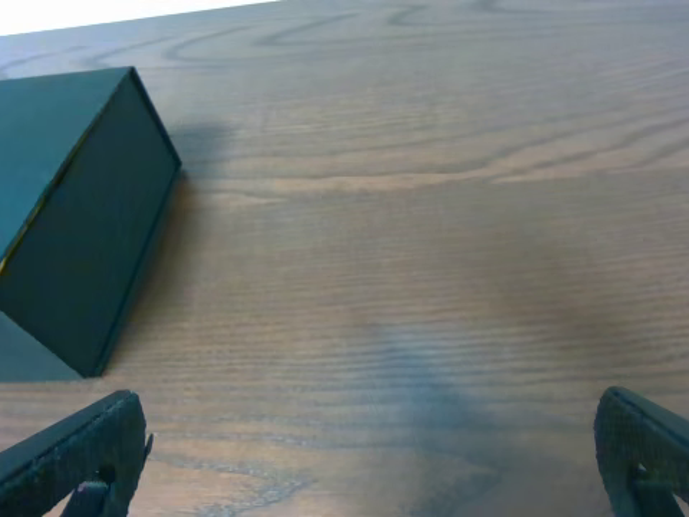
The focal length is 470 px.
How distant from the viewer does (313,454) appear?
0.214 m

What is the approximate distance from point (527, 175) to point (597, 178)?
0.145 feet

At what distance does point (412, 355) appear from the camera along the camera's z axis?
238 millimetres

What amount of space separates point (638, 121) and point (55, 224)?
375mm

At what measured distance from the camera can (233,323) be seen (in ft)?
0.871

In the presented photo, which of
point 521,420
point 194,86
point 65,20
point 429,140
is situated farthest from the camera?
point 65,20

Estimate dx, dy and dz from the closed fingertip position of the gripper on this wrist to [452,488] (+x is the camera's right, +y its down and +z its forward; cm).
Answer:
(4.3, 6.4, 10.1)

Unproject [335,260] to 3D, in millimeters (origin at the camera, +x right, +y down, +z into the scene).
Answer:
(-5, 1, 284)

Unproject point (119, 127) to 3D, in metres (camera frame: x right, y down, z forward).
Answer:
(-0.136, -0.080, 0.286)

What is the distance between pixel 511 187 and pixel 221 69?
1.007 feet

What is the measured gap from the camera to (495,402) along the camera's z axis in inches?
8.53

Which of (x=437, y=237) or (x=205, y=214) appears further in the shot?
(x=205, y=214)

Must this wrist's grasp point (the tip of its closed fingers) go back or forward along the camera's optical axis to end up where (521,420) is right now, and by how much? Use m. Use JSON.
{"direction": "forward", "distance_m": 0.115}

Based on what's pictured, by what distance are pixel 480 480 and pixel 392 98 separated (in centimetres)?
29.5

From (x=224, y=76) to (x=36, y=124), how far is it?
0.214 m

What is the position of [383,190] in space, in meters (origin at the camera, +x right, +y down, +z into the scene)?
(0.027, -0.046, 0.316)

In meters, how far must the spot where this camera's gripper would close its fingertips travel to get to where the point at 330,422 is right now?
0.135

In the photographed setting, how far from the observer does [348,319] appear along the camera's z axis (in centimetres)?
25.7

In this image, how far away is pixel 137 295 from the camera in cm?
28.9

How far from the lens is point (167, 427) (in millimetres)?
232

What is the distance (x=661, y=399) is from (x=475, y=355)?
84 millimetres

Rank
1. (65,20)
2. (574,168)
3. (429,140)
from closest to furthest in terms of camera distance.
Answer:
(574,168) → (429,140) → (65,20)

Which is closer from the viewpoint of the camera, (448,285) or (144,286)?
(448,285)

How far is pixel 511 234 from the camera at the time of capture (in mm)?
278

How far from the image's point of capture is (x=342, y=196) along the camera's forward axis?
0.319 meters

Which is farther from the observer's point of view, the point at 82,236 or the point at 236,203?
the point at 236,203

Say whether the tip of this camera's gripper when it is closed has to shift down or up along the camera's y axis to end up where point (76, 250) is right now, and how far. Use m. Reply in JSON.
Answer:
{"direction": "up", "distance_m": 0.039}
